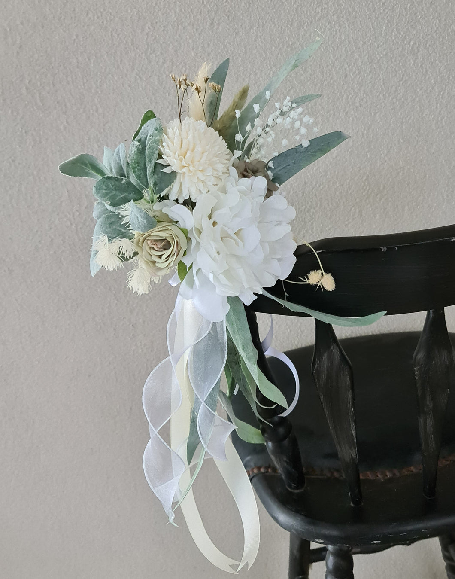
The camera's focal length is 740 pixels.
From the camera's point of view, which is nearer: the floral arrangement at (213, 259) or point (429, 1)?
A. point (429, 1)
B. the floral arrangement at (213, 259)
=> B. the floral arrangement at (213, 259)
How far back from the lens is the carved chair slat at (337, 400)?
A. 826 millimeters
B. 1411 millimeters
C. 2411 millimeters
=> A. 826 millimeters
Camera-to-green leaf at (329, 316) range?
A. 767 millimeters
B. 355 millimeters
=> A. 767 millimeters
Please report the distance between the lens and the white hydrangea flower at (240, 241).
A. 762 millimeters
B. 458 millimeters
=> A. 762 millimeters
